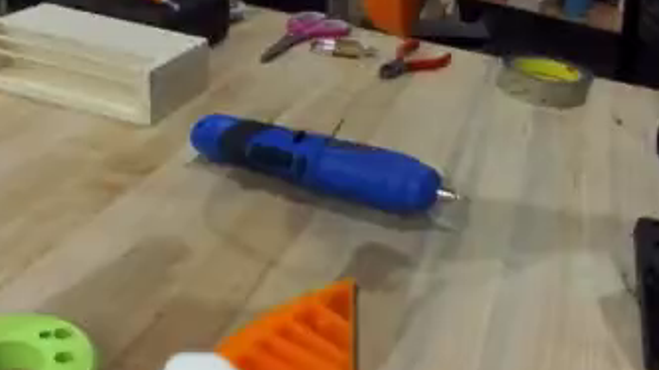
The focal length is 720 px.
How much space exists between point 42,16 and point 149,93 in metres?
0.17

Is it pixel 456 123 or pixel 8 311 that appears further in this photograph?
pixel 456 123

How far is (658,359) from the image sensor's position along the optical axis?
425mm

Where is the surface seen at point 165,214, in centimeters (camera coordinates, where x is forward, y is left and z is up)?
(52.7, 11.9, -2.2)

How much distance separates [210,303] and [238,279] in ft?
0.10

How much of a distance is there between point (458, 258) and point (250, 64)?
0.41m

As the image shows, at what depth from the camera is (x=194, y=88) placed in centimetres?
72.3

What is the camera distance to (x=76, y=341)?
367 millimetres

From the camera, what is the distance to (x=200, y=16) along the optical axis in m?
0.82

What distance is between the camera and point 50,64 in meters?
0.69

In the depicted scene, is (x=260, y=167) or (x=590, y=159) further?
(x=590, y=159)

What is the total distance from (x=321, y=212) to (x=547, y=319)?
187mm

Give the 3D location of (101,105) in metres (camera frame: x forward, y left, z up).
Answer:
(0.669, 0.205, 0.070)

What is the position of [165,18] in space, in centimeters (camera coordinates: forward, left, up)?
(76.1, 16.7, 16.8)

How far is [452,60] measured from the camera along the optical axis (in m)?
0.93

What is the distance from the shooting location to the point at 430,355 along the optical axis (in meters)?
0.42

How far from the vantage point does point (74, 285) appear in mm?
443

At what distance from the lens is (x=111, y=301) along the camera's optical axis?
43.3 centimetres

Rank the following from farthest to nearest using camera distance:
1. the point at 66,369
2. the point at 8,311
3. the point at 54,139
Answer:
the point at 54,139, the point at 8,311, the point at 66,369

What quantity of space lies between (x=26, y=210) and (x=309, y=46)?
18.99 inches

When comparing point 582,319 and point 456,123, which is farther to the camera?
point 456,123

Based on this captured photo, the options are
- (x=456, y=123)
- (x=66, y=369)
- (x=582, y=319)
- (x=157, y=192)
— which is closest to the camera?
(x=66, y=369)

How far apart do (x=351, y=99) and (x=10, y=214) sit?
14.70 inches
